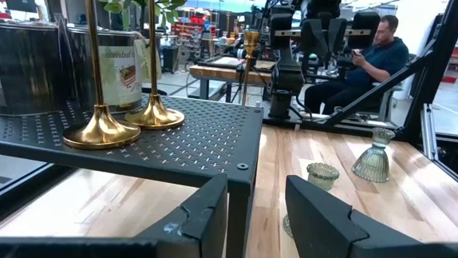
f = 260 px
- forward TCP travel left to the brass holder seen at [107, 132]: 14 cm.
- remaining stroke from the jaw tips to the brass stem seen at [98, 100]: 16 cm.
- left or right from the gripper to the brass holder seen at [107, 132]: Left.
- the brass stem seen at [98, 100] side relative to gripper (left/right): Left.
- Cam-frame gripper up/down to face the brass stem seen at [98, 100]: Up.
